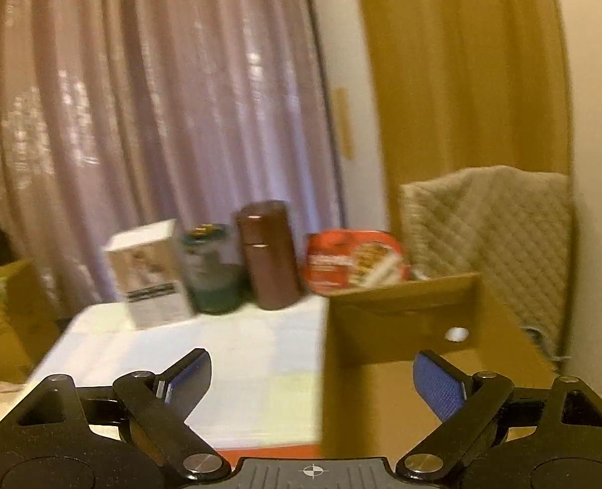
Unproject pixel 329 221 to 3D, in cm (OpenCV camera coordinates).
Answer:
(12.4, -10.0, 164.9)

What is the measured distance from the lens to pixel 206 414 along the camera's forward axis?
482 mm

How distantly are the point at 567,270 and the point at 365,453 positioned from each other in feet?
2.272

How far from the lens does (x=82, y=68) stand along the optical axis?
4.441 feet

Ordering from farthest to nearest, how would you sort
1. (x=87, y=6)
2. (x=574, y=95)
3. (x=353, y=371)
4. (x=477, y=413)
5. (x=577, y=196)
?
(x=87, y=6), (x=577, y=196), (x=574, y=95), (x=353, y=371), (x=477, y=413)

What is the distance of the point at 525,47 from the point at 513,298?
582 mm

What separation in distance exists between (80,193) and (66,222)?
0.175 meters

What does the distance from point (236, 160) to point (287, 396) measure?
47.14 inches

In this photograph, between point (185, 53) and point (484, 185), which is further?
point (185, 53)

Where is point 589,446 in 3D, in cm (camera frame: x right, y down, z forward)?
(5.5, 3.8, 4.8)

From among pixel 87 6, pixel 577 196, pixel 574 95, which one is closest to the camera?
pixel 574 95

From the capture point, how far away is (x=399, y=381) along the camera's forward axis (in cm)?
48.1

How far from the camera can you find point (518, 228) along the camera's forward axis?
72.5 centimetres

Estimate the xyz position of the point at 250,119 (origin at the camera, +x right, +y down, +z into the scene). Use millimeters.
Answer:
(-204, -507, 1470)

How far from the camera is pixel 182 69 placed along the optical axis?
1402 mm

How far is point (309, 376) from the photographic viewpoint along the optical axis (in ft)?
1.739

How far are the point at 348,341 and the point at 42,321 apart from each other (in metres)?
1.272

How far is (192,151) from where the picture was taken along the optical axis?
152.5cm

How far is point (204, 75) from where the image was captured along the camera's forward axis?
4.637ft

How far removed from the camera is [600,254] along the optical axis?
68.4 cm

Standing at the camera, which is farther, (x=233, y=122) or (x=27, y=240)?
(x=27, y=240)

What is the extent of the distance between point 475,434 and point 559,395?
27 millimetres

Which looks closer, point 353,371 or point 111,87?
point 353,371
